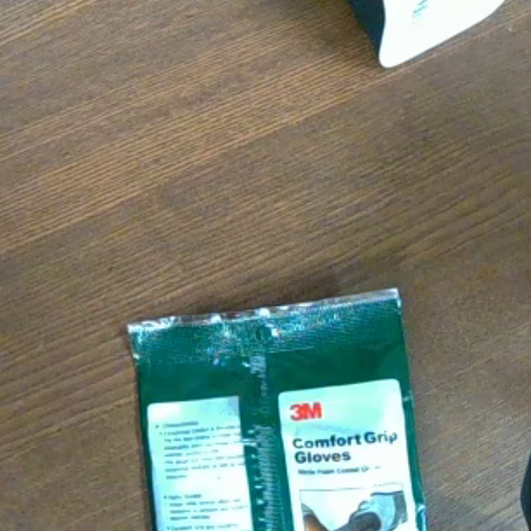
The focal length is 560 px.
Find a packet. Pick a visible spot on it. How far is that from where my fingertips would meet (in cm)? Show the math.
Where the fingertips would meet: pixel (245, 476), depth ~ 9.5 cm
Packet: pixel (274, 386), depth ~ 28.3 cm
Forward = object depth - fingertip depth = 28.3 - 9.5 = 18.8 cm
Right of the fingertips ~ 1.3 cm
Down from the fingertips ~ 2.1 cm
Total distance = sqrt(forward**2 + right**2 + down**2) = sqrt(18.8**2 + 1.3**2 + 2.1**2) = 19.0 cm
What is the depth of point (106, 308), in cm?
31.1
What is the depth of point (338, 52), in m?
0.333
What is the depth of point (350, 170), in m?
0.323
